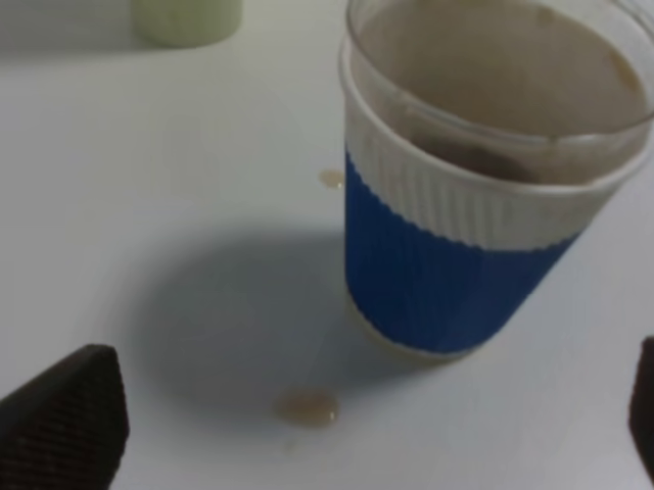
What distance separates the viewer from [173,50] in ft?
0.991

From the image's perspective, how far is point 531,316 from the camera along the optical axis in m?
0.218
